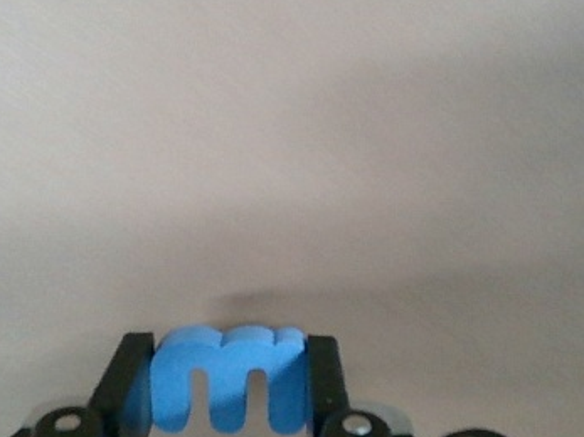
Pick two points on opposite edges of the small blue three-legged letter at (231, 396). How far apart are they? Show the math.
True size ~ 2.5 cm
Edges: (231, 330), (231, 432)
Size in the image = 432 - 330 = 102 px
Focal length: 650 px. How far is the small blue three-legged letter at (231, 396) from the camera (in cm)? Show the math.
Depth = focal length * true size / size in the image = 650 * 2.5 / 102 = 15.9 cm
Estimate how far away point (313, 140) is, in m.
0.18
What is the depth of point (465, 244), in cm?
17.8
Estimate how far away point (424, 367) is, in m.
0.18
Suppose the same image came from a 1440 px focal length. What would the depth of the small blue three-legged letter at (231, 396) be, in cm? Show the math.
Depth = focal length * true size / size in the image = 1440 * 2.5 / 102 = 35.3 cm
